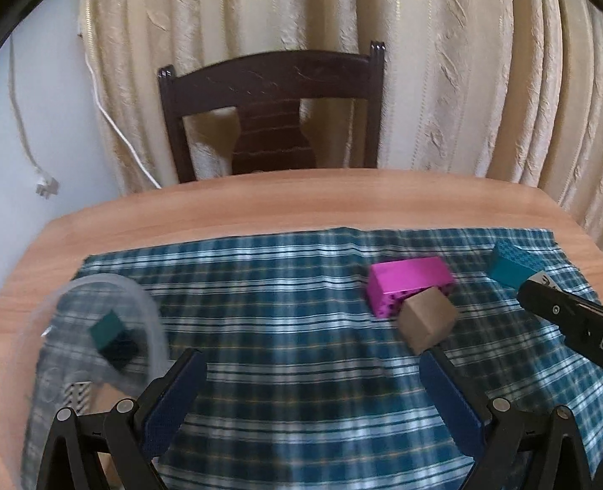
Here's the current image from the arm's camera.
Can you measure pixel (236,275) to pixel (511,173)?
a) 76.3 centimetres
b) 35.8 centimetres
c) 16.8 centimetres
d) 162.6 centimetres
a
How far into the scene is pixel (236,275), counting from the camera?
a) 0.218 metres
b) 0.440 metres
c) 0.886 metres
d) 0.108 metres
a
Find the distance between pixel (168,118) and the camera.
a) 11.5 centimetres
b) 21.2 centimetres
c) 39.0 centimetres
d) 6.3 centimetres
c
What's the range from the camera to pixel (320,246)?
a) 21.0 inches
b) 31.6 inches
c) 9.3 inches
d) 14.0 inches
c
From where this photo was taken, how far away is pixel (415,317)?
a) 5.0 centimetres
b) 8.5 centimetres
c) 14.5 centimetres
c
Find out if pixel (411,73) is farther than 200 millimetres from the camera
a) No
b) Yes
b
